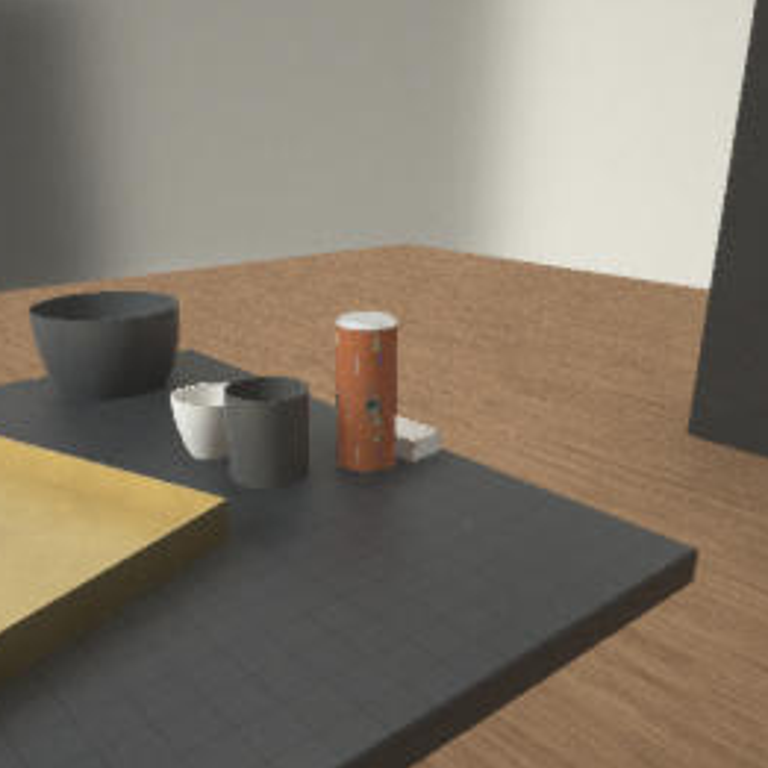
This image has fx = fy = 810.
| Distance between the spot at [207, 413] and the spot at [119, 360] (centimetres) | 21.3cm |
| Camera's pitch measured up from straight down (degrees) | 73° |
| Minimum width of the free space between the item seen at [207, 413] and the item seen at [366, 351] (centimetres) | 8.7cm |
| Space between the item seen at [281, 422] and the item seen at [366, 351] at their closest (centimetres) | 2.4cm |
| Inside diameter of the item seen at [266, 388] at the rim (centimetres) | 6.9cm |
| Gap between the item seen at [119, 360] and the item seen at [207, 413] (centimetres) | 14.6cm |
